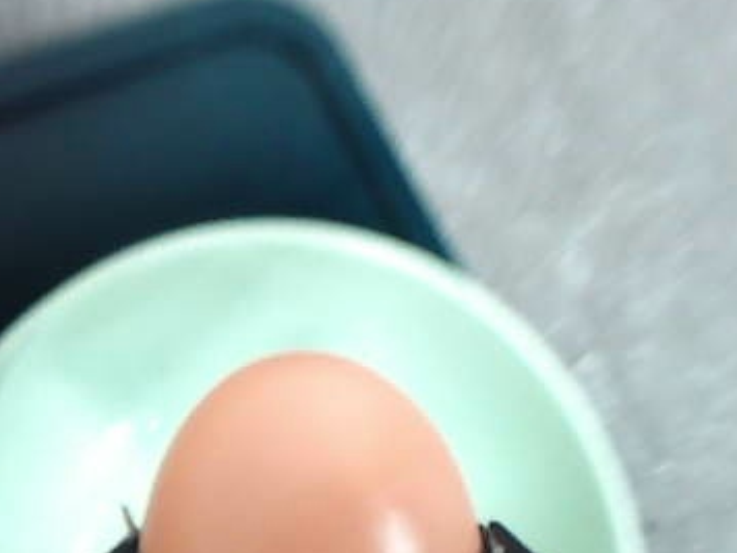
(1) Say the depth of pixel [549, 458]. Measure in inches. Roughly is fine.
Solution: Roughly 8 in.
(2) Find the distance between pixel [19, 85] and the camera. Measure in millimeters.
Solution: Looks like 229 mm.
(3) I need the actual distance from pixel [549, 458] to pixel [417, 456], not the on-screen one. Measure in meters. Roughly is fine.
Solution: About 0.09 m.
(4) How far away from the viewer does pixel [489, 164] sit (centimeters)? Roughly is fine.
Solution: The depth is 27 cm.
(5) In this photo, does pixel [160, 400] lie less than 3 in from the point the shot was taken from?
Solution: no
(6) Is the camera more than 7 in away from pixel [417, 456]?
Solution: no
